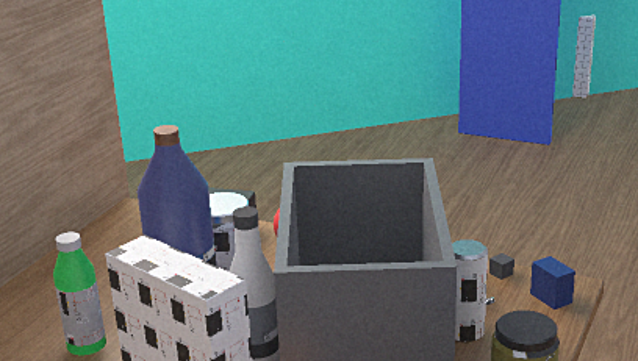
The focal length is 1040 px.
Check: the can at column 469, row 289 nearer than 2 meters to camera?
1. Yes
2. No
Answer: 1. Yes
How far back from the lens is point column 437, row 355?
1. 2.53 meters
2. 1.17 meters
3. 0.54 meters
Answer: 2. 1.17 meters
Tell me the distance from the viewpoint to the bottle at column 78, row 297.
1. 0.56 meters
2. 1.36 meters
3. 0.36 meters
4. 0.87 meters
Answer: 2. 1.36 meters
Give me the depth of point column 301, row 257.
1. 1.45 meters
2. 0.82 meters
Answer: 1. 1.45 meters
